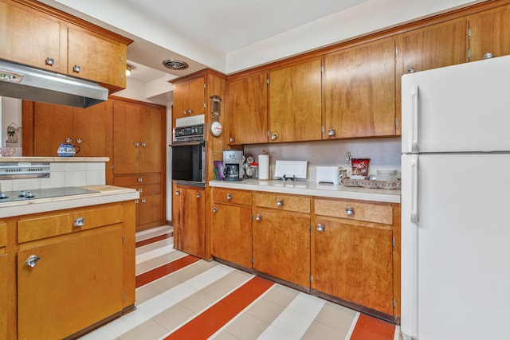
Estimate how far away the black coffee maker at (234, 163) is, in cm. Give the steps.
Opposite edges: (233, 149), (233, 180)
Physical size ≈ 36.3 cm
Size in pixels = 180 - 149 = 31 px
Focal length ≈ 240 px
Depth = focal length × physical size / size in pixels = 240 × 36.3 / 31 = 281.0 cm
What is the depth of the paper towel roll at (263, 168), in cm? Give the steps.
Opposite edges: (263, 154), (263, 179)
Physical size ≈ 30.8 cm
Size in pixels = 179 - 154 = 25 px
Depth = focal length × physical size / size in pixels = 240 × 30.8 / 25 = 295.7 cm
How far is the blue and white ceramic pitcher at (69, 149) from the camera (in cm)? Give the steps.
Opposite edges: (57, 150), (79, 150)
Physical size ≈ 19.1 cm
Size in pixels = 79 - 57 = 22 px
Depth = focal length × physical size / size in pixels = 240 × 19.1 / 22 = 208.4 cm
